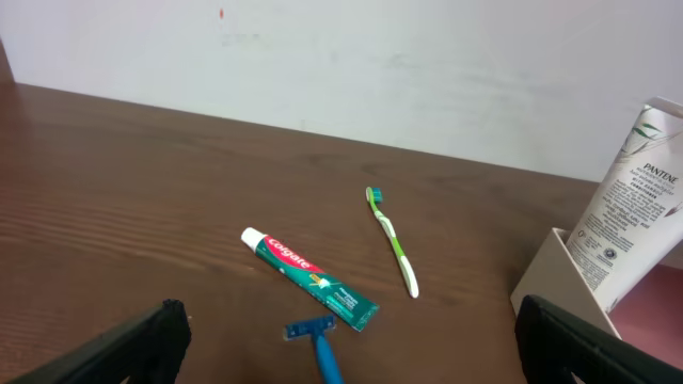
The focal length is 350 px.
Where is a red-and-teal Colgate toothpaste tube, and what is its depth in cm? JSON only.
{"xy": [354, 308], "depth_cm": 29.3}
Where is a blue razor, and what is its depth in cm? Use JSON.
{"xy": [314, 326], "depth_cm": 28.1}
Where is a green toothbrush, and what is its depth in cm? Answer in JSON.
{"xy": [374, 193], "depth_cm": 45.5}
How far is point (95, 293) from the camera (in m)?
0.276
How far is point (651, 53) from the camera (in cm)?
52.0
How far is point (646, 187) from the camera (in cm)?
22.8
